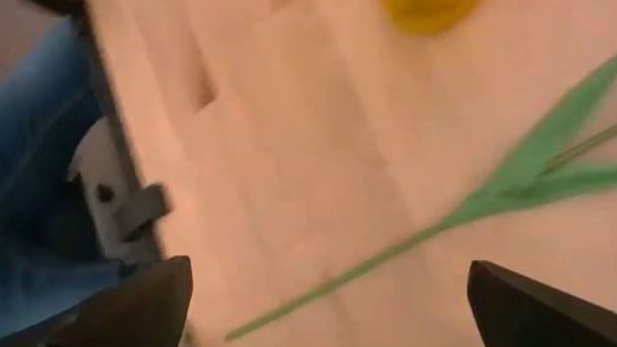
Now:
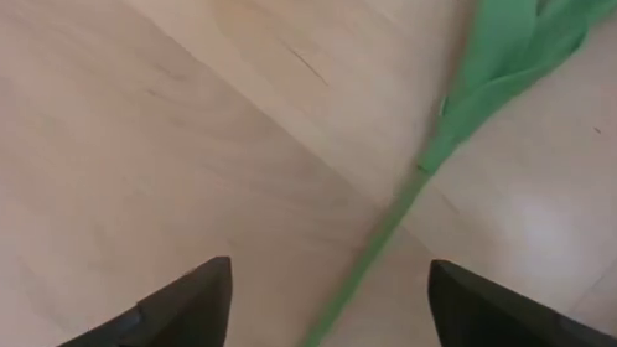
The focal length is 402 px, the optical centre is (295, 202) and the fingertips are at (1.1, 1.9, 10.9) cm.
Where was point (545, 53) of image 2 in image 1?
[532, 197]
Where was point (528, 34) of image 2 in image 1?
[524, 184]
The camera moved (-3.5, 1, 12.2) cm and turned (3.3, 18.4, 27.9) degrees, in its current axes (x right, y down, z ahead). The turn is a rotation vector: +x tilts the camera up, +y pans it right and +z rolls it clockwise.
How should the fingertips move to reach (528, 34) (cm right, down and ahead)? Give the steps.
In image 1: (524, 184)
Lens distortion: small
With the camera's turn undone = (524, 184) rotated by (-3.3, -18.4, -27.9) degrees = (354, 143)
Parallax in x = 354 - 528 = -174 px
Pixels from centre = 354 - 295 = 59 px
Depth = (focal length * move right - pixels from centre * move ahead) / parallax = (402 * (-3.5) - 59 * 12.2) / (-174) = (-1407 - 719.8) / (-174) = -2126.8 / (-174) = 12.2 cm
Right of the camera ≈ 7.2 cm
Down from the camera ≈ -5.2 cm
From the fingertips = (right, down, depth) - fingertips = (7.2, -5.2, 12.2) - (1.1, 1.9, 10.9) = (6.1, -7.1, 1.3) cm
Would the fingertips close on that exact spot? no
